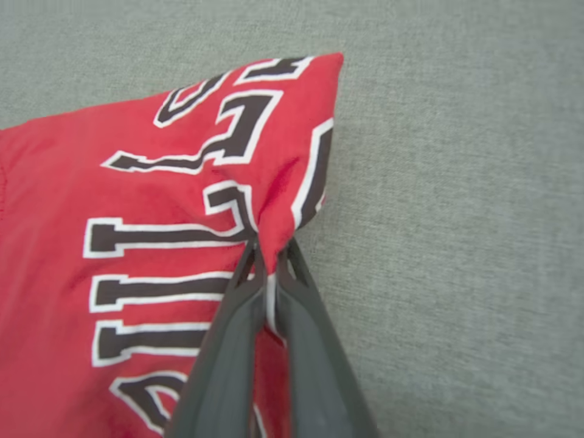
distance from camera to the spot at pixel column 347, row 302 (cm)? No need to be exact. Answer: 12 cm
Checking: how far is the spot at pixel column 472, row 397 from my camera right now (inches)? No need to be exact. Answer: 4 in
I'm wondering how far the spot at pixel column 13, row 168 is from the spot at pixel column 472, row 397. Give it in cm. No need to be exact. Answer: 21 cm
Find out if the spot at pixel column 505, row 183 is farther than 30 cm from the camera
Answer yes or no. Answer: No
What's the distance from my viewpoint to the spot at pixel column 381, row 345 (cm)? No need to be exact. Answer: 12 cm
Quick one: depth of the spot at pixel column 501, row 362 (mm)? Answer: 111 mm
